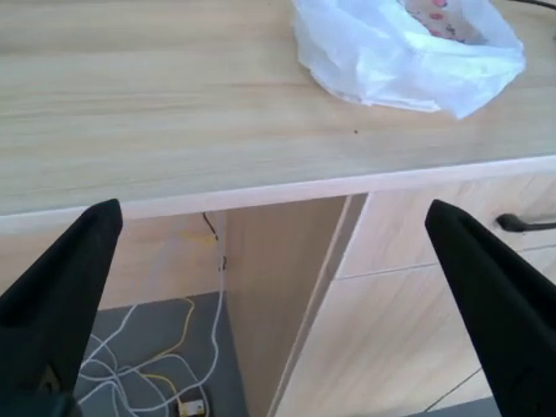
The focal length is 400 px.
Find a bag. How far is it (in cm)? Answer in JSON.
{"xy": [424, 55], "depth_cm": 29.1}
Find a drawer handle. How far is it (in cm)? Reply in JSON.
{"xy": [513, 225], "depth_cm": 39.6}
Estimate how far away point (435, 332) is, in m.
0.61
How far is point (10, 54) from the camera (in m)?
0.39
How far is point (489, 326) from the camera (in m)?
0.10
